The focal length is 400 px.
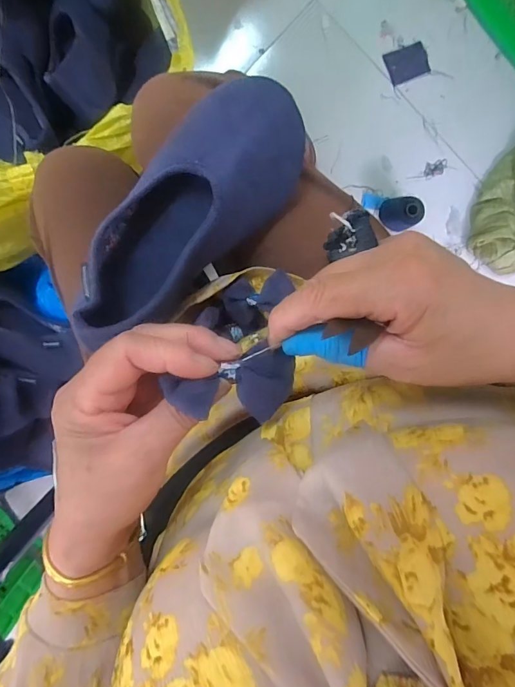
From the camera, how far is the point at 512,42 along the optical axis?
736mm

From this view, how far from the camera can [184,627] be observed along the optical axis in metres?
0.177

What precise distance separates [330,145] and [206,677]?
2.679 feet

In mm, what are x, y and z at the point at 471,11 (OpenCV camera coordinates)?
(425, -657, 725)

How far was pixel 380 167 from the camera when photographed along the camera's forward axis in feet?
2.472

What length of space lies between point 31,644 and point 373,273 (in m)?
0.277

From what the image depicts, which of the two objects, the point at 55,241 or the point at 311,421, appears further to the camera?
the point at 55,241

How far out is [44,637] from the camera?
0.241 metres

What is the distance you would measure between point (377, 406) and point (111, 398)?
0.491ft

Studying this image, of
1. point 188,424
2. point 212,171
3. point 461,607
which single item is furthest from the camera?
point 212,171

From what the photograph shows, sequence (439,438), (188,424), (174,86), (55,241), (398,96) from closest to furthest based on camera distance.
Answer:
(439,438) < (188,424) < (174,86) < (55,241) < (398,96)

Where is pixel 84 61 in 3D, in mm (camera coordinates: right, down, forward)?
(-232, -379, 519)

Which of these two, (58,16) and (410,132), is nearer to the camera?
(58,16)

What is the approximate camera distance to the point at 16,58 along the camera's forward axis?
0.555m

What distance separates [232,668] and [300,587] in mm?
41

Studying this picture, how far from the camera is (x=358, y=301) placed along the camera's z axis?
175mm

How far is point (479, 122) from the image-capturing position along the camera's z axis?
74.1 cm

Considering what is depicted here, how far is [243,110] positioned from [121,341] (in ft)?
0.656

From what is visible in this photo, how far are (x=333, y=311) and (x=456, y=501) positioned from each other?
95 mm

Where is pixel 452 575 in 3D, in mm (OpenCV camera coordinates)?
(77, 91, 161)

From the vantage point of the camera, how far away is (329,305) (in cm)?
17.8

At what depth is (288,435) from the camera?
23.6cm
